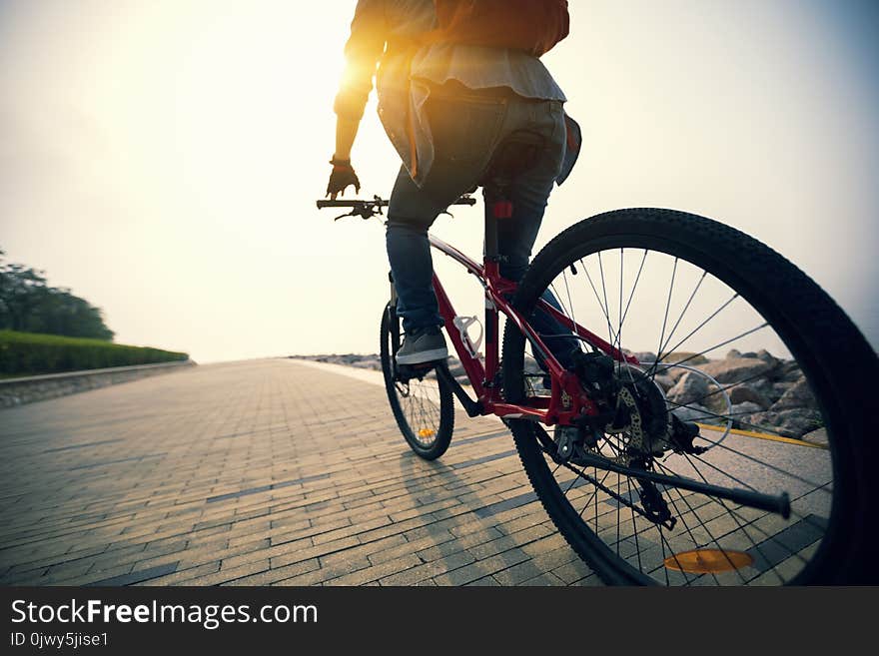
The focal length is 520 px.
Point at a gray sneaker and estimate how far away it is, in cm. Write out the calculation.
Pixel: (423, 346)
Edges: (397, 354), (444, 339)
Apparent span = √((444 − 397)² + (354 − 339)²) = 49 px
Actual span ≈ 16.2 cm
Distance = focal length × actual span ÷ apparent span = 520 × 16.2 ÷ 49 = 171.9 cm
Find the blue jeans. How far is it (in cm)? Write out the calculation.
Pixel: (459, 176)
Edges: (406, 329), (519, 98)
Apparent span = √((519 − 406)² + (329 − 98)²) = 257 px
Actual span ≈ 73.9 cm
Distance = focal length × actual span ÷ apparent span = 520 × 73.9 ÷ 257 = 149.5 cm
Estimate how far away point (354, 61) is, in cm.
152.8
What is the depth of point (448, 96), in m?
1.294
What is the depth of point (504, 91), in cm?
130.4
